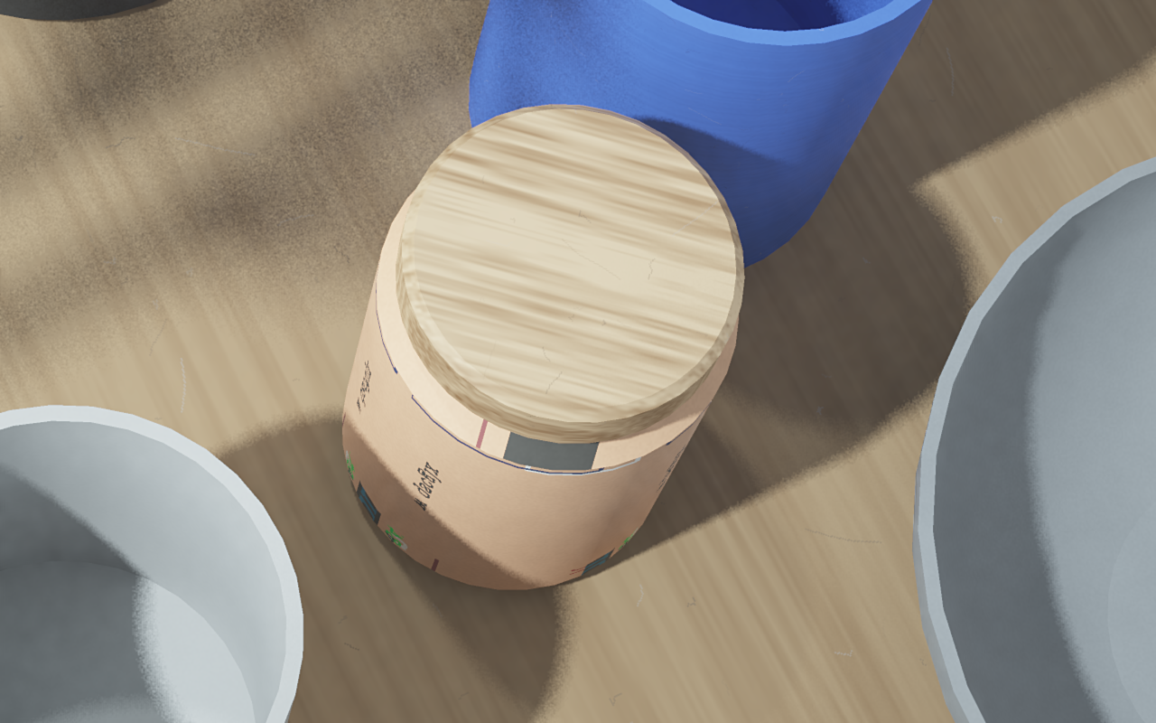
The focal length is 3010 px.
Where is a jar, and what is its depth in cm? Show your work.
Location: (540, 344)
Edges: (379, 259), (692, 431)
Size in the image = √((692 - 379)² + (431 - 259)²) = 357 px
Physical size ≈ 6.7 cm
Depth = focal length · physical size / size in the image = 3010 · 6.7 / 357 = 56.5 cm
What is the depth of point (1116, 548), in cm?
65.4
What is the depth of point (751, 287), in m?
0.67
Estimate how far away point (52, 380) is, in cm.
63.3
